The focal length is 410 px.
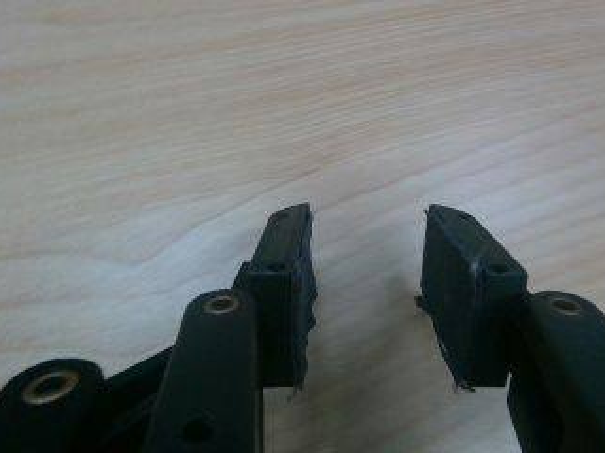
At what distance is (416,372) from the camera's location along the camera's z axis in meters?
0.10

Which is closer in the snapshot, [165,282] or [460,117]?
[165,282]

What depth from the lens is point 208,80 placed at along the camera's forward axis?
147 mm

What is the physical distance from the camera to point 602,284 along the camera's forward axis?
111 millimetres

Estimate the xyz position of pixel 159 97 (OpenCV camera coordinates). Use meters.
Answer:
(-0.049, -0.045, 0.143)

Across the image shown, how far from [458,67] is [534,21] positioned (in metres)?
0.04

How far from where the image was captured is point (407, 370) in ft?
0.34

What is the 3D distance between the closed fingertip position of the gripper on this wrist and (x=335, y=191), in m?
0.02

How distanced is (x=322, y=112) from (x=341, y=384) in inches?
3.43

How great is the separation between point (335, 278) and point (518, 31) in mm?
128

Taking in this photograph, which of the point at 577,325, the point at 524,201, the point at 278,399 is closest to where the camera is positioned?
the point at 577,325

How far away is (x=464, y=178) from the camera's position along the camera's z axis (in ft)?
0.42

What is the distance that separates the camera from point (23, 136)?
0.14 metres

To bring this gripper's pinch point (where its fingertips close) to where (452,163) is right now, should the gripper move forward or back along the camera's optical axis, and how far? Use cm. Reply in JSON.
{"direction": "forward", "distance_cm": 1.8}

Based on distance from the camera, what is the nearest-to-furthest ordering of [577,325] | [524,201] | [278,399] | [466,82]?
[577,325], [278,399], [524,201], [466,82]

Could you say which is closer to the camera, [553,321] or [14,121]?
[553,321]

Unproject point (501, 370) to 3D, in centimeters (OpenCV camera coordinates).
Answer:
(3.6, 2.6, 7.2)

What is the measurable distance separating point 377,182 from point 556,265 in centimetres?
5.8

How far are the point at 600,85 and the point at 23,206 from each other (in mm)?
199

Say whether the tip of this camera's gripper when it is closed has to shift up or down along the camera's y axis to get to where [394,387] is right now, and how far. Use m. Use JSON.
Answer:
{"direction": "down", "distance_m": 0.034}

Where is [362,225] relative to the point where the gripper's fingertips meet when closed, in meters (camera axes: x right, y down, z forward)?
(0.000, -0.007, 0.009)

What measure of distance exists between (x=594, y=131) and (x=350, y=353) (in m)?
0.12

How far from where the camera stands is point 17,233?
121 millimetres

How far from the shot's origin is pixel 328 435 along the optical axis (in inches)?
3.79

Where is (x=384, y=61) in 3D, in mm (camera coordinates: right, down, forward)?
(31, -61, 150)

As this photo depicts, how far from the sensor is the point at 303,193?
0.12 m
